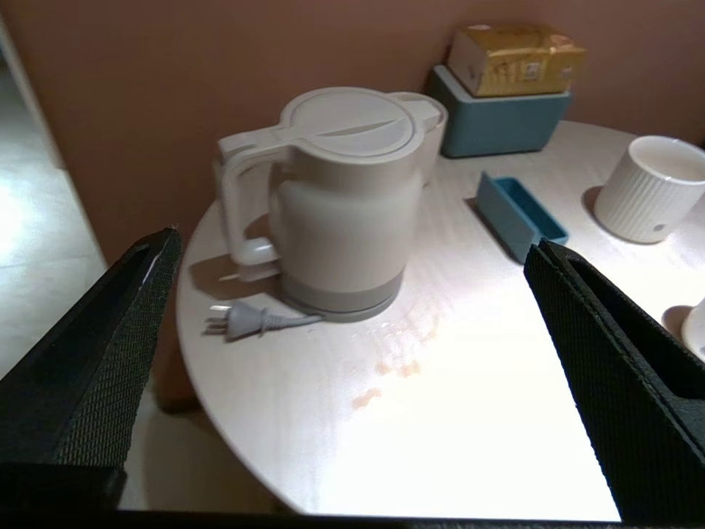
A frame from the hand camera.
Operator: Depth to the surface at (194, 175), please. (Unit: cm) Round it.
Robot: From the viewpoint of this photo, the surface at (194, 175) is 73 cm away.
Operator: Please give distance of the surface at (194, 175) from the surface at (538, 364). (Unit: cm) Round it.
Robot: distance from the surface at (194, 175) to the surface at (538, 364) is roughly 55 cm
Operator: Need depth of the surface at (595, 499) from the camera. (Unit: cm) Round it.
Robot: The surface at (595, 499) lies at roughly 39 cm from the camera.
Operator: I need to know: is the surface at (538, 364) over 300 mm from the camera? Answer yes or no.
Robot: Yes
